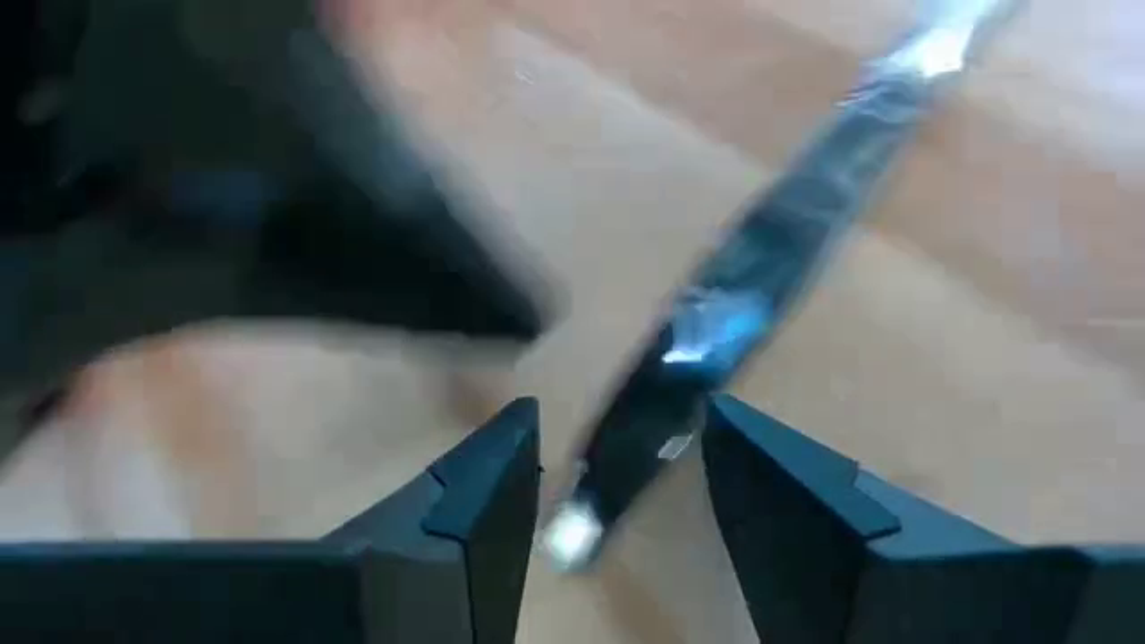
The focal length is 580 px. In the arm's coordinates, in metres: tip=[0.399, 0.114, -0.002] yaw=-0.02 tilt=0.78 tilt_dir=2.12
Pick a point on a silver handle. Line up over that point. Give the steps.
Silver handle: at (752, 322)
Spot straight below the gripper: (646, 428)
Gap right in the picture ≈ 0.023 m
Gap up in the picture ≈ 0.019 m
Picture right, in the arm's axes = (cos(yaw), sin(yaw)) = (cos(-0.02), sin(-0.02)) = (1.000, -0.020)
Picture up, in the arm's axes = (-sin(yaw), cos(yaw)) = (0.020, 1.000)
Move = gap right × picture right + gap up × picture up = 0.023 × (1.000, -0.020) + 0.019 × (0.020, 1.000) = (0.023, 0.019) m
New position = tip + move = (0.399, 0.114) + (0.023, 0.019) = (0.422, 0.133) m
Distance to move = √(0.023² + 0.019²) = 0.030 m
Lined up to begin with (within 0.02 m)? 0.030 ≥ 0.02, so no
